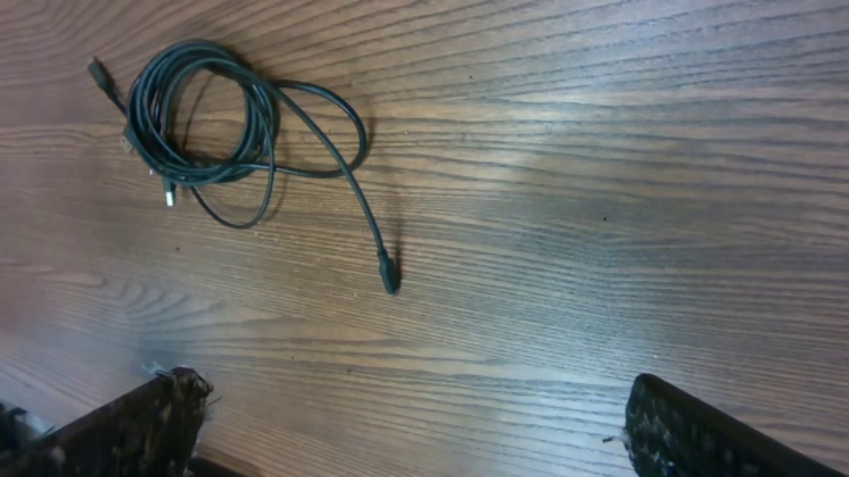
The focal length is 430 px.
The lateral offset of the black plug located at (390,276) from the gripper fingertips is 0.8 in to the left.
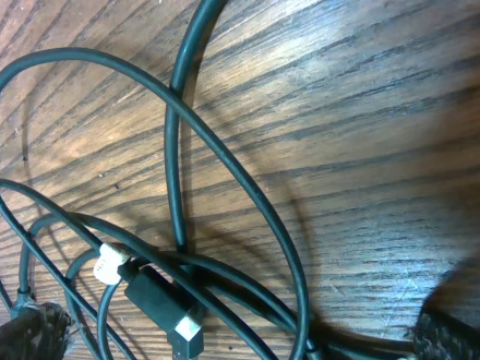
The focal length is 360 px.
The lateral offset of the black USB plug located at (160,299) from the gripper fingertips is 1.1 in to the left.
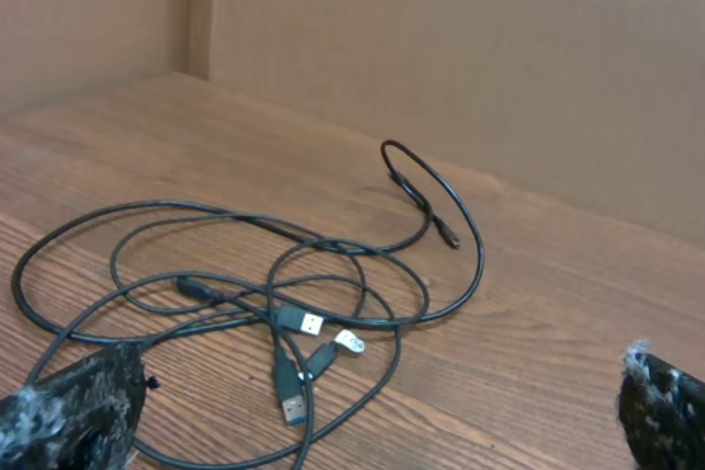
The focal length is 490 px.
The lateral offset of the small plug located at (295,319) from the gripper fingertips is 2.5 in to the left.
